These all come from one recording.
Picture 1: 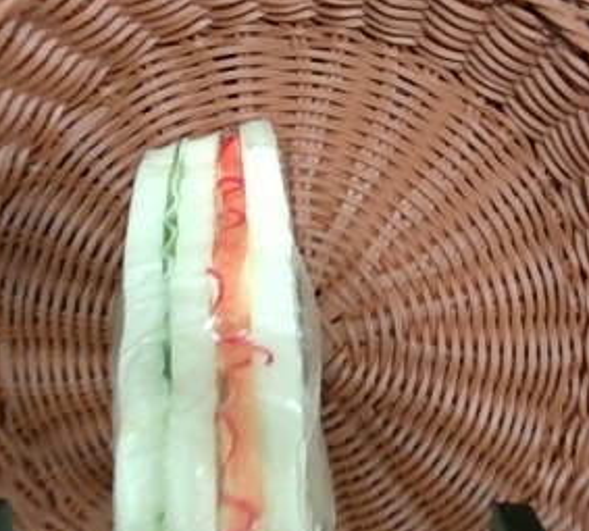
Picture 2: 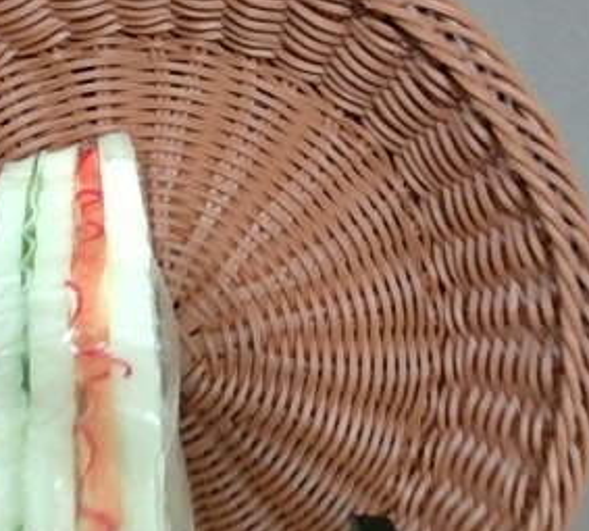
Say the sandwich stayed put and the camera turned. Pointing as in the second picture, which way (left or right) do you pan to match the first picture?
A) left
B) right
A) left
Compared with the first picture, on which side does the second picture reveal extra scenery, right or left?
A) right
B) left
A) right
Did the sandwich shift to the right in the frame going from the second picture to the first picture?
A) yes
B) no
A) yes
